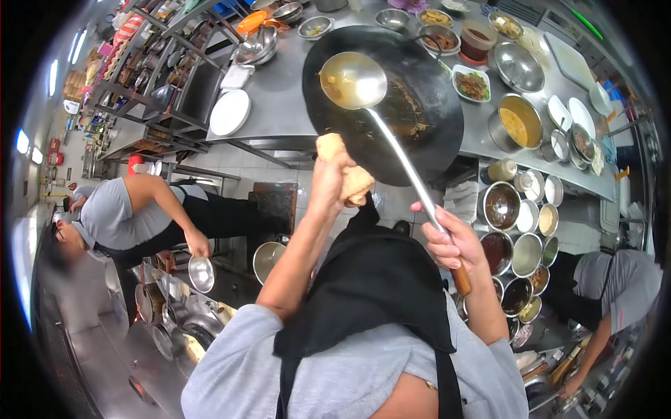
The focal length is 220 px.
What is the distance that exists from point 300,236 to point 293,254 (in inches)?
1.37

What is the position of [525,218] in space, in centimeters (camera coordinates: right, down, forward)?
(67.0, 1.3, 56.5)

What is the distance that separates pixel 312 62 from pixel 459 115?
0.429 meters

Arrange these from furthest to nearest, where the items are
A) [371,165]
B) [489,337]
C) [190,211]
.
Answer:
[190,211] > [371,165] > [489,337]

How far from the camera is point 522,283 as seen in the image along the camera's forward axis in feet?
1.808

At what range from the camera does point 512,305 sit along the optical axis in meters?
0.561

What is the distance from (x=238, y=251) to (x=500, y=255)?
6.679 feet

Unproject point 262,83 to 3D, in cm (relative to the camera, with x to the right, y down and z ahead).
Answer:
(-36.1, -60.4, 81.4)

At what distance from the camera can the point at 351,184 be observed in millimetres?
360

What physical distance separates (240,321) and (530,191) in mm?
916

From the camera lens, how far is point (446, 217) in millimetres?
314

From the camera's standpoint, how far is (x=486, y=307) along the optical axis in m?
0.306

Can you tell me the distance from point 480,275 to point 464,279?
0.037 m

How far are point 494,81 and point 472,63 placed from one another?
0.376 feet

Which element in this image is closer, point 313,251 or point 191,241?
point 313,251

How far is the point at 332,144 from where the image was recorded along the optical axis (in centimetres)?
37.5

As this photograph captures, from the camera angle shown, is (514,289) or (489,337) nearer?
(489,337)

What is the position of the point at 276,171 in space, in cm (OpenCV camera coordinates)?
(-55.9, -37.5, 178.0)

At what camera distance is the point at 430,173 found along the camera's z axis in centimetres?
52.9

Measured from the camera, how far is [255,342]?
21.0cm

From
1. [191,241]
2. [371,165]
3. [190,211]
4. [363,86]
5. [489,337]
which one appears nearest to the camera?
[489,337]

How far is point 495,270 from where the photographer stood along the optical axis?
2.001 feet

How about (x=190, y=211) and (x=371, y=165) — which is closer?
(x=371, y=165)
